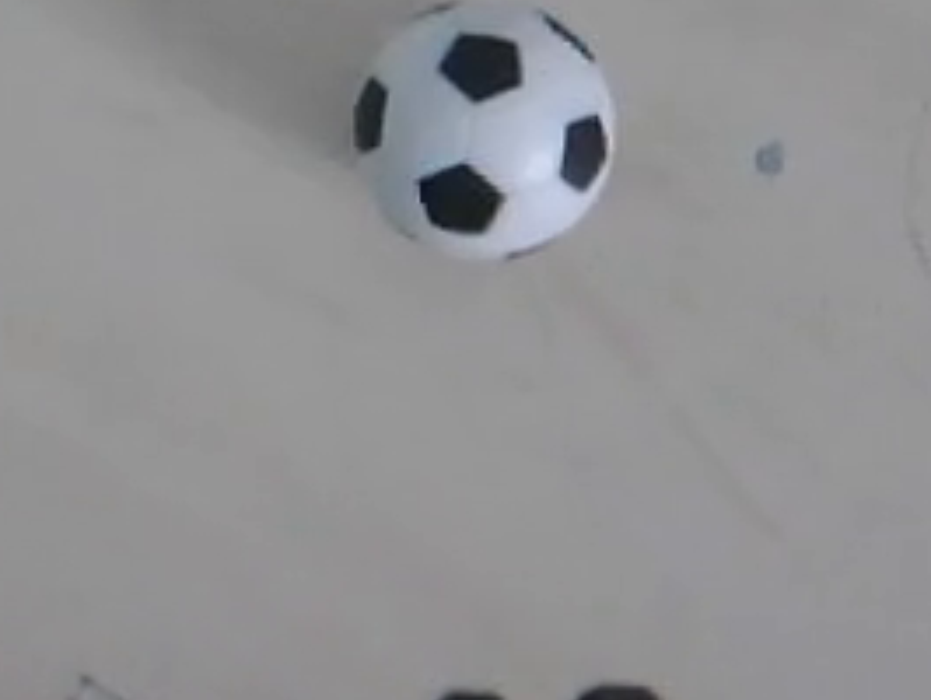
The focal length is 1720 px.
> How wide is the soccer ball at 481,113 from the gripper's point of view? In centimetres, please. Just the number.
3.4
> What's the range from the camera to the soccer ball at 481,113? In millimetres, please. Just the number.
217
